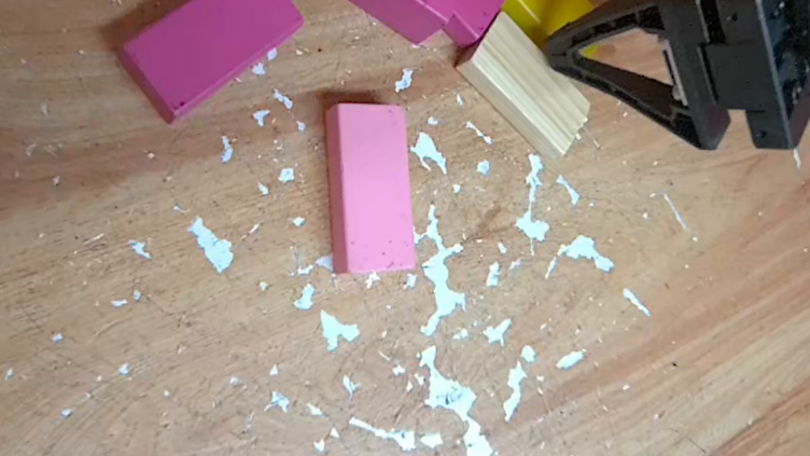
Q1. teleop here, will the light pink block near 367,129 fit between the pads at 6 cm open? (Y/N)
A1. Y

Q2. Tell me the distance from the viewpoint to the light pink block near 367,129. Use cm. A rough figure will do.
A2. around 28 cm

